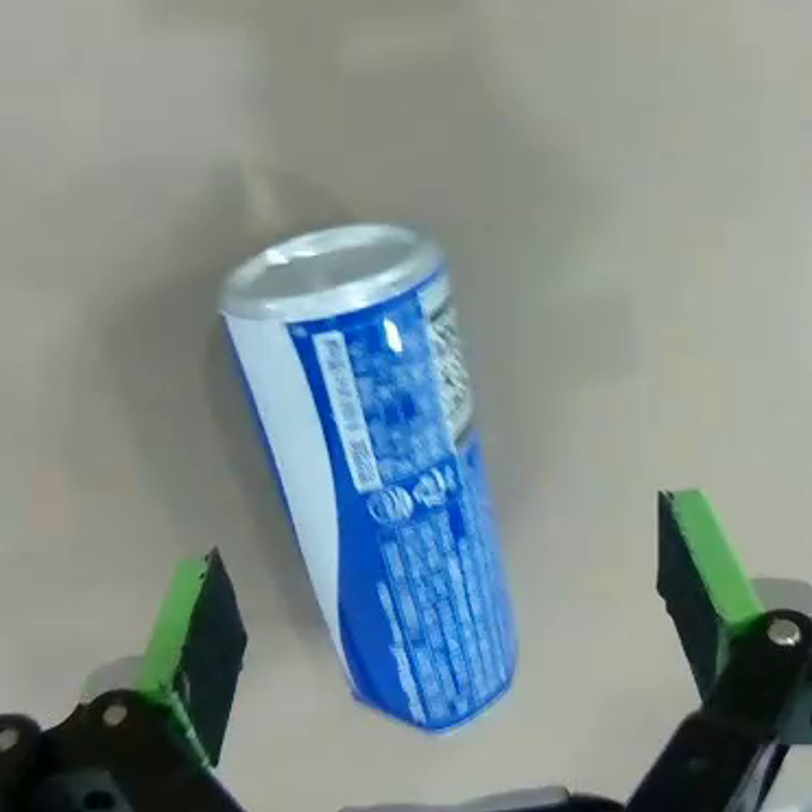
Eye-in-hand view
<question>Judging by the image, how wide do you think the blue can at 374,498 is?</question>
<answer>49mm</answer>
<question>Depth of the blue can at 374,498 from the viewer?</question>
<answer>175mm</answer>
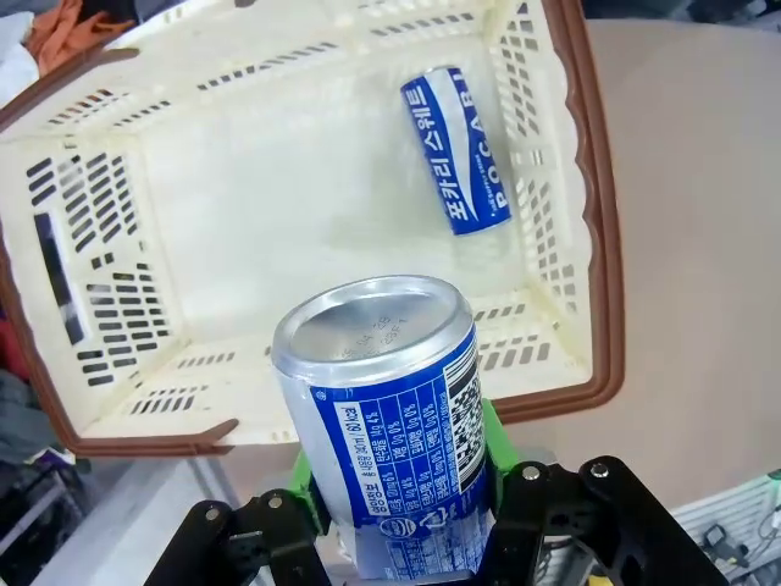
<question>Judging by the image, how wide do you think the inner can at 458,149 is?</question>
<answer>50mm</answer>
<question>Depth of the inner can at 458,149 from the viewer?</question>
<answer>321mm</answer>
